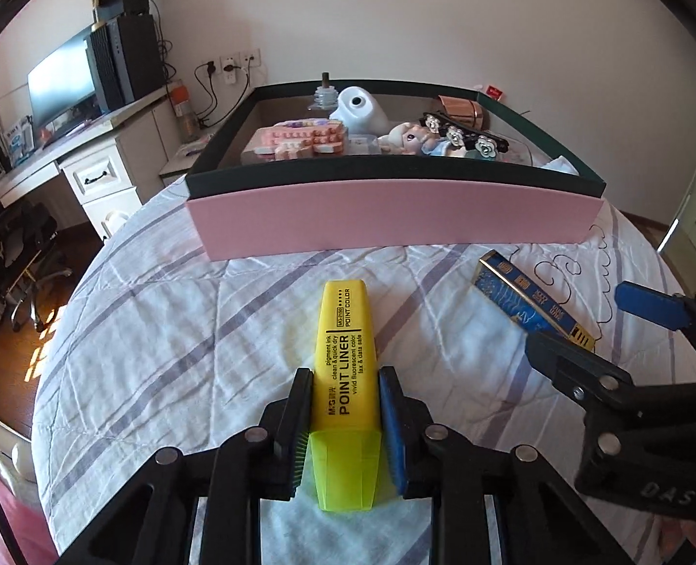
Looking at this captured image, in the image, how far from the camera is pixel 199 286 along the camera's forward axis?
15.3cm

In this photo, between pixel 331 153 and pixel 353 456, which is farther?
pixel 331 153

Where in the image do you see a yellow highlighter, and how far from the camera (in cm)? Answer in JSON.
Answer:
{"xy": [347, 369], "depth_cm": 11.0}

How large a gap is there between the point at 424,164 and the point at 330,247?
0.071 meters

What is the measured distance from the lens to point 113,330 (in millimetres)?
130

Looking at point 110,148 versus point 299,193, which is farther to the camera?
point 110,148

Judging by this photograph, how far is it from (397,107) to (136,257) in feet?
1.034

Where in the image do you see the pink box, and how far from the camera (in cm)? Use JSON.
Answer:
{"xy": [398, 218], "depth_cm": 16.2}

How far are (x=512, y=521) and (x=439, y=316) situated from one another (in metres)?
0.105

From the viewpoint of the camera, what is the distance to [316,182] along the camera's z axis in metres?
0.142

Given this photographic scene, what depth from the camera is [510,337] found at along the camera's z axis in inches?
5.25

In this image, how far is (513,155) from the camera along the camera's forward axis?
173 millimetres

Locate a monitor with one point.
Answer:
(59, 89)

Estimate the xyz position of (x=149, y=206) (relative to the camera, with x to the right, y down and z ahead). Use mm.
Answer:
(-174, -70, 216)

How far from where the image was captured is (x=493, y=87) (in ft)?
3.396

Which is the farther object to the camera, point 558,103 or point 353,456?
point 558,103

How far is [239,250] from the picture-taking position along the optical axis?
16.7cm

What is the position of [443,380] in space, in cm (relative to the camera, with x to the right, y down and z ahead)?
(4.1, 4.2, 11.9)

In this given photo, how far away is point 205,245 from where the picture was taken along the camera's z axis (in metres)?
0.160

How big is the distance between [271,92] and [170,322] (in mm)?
280
